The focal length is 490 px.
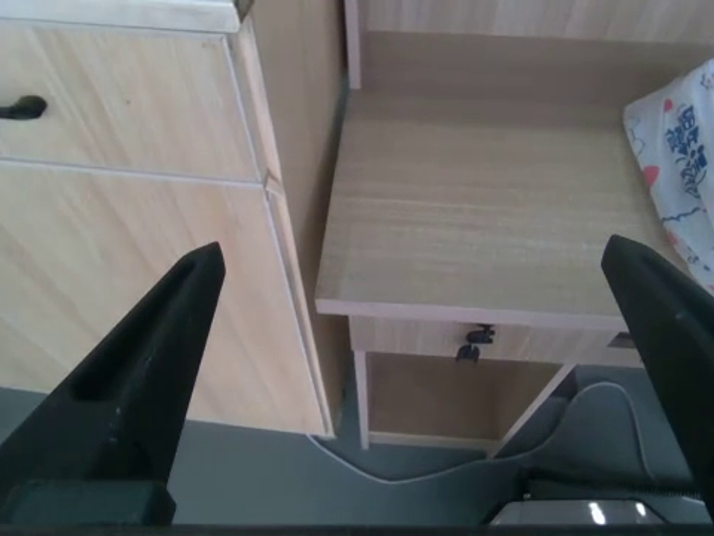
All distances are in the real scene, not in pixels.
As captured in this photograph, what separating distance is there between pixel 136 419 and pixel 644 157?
1.947 feet

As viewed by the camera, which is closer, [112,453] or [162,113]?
[112,453]

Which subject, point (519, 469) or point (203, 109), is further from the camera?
point (519, 469)

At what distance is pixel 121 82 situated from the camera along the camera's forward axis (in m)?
0.338

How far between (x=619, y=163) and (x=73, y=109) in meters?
0.546

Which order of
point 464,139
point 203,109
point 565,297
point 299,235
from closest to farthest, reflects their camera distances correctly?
point 203,109, point 565,297, point 299,235, point 464,139

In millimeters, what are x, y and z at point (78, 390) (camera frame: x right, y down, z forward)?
(-47, 21, 84)

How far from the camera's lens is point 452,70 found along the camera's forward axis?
2.191 ft

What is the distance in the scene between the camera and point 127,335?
0.095 m

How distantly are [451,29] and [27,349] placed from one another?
2.680ft

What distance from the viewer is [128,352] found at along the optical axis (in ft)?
0.307

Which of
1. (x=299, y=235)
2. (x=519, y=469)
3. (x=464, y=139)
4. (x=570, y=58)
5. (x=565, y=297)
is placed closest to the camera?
(x=565, y=297)

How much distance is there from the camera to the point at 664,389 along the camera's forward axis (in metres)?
0.104

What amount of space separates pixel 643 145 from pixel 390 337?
353mm

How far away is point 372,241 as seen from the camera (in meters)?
0.501

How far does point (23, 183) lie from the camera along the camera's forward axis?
1.457 feet

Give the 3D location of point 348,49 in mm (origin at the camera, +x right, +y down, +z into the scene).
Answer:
(-11, -260, 597)

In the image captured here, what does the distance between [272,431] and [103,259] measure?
65.8cm

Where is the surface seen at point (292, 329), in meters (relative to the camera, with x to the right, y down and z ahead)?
(-0.081, 0.076, 0.608)

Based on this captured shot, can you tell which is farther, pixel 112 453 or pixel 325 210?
pixel 325 210

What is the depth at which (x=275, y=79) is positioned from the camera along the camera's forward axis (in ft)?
1.225

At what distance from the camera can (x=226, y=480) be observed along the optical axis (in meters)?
1.024

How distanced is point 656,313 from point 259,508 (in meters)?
1.042
